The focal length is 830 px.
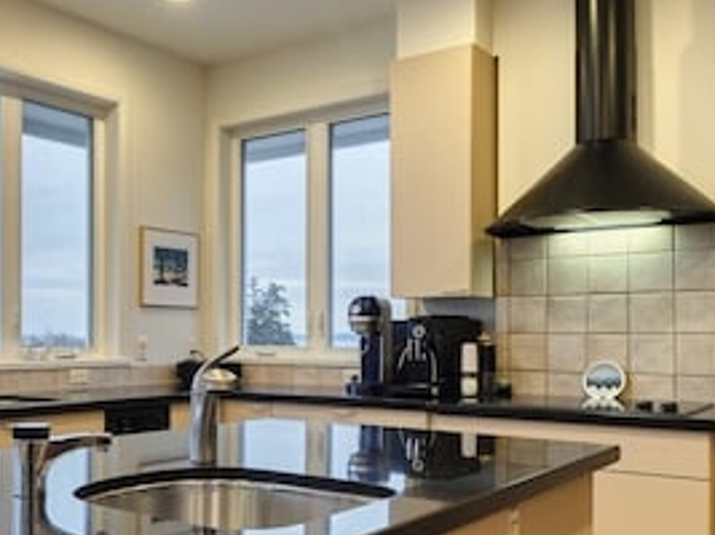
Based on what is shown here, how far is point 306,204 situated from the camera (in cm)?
445

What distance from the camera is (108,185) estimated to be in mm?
4217

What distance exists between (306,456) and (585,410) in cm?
146

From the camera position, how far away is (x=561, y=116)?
3597mm

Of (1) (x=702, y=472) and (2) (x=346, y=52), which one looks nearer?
(1) (x=702, y=472)

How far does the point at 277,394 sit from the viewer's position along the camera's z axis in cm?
366

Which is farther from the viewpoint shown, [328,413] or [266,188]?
[266,188]

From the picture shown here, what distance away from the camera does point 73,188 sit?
415 centimetres

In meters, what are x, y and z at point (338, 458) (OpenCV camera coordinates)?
(-0.04, 0.39, 1.68)

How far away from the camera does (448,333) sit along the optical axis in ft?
11.4

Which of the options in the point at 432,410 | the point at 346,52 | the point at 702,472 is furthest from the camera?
the point at 346,52

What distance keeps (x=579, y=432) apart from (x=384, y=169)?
6.17 feet

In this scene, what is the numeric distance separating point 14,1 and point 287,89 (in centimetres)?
139

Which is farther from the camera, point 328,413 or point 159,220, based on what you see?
point 159,220

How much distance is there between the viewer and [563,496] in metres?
1.78

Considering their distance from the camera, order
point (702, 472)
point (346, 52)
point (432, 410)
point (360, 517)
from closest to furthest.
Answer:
1. point (360, 517)
2. point (702, 472)
3. point (432, 410)
4. point (346, 52)

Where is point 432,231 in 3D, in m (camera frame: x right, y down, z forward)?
(0.31, -0.14, 3.62)

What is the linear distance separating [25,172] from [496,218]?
2.19 m

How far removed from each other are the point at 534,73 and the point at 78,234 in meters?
2.28

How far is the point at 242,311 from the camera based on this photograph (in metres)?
4.65

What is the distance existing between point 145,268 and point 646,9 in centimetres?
256

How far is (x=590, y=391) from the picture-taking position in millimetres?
3313

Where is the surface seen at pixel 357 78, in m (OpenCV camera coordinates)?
(-0.01, -0.92, 4.24)
